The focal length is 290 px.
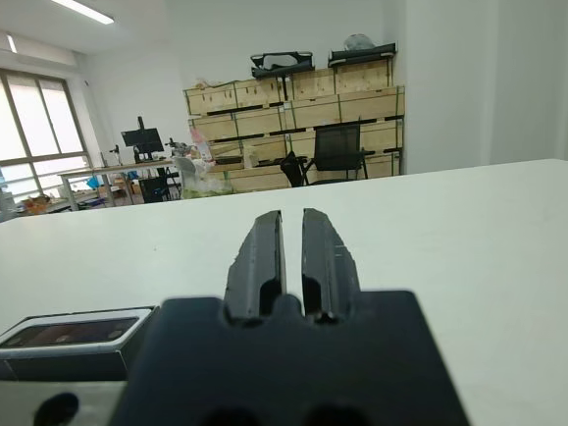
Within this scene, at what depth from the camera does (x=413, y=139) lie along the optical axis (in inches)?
96.03

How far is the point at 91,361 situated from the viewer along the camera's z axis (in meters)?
0.167

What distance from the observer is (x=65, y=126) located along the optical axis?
4.763 metres

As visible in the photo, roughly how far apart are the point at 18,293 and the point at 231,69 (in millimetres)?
3146

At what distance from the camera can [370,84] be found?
8.990ft

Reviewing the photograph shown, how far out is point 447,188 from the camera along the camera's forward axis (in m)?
0.515

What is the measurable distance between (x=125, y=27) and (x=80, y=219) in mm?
4461

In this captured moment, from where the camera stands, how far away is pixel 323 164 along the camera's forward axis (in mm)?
2578

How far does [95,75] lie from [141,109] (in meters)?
0.890

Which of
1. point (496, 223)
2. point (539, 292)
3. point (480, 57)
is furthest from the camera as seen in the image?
point (480, 57)

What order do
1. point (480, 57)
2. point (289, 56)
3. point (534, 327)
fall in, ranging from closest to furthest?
point (534, 327) < point (480, 57) < point (289, 56)

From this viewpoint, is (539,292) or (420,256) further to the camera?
(420,256)

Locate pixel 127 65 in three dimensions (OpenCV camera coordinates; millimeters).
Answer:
(-2211, -2079, 4302)

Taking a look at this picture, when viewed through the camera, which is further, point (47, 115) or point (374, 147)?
point (47, 115)

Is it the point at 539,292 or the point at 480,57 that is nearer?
the point at 539,292

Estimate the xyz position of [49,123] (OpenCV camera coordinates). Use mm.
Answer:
(-3494, -1335, 4511)

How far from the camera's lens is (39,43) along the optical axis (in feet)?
13.423

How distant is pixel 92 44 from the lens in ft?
14.255

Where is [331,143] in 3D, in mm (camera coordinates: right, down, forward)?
(405, -591, 2514)

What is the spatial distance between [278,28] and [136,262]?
3138 mm

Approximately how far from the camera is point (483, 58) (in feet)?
7.140

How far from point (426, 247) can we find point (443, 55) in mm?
2557

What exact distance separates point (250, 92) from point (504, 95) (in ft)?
7.183
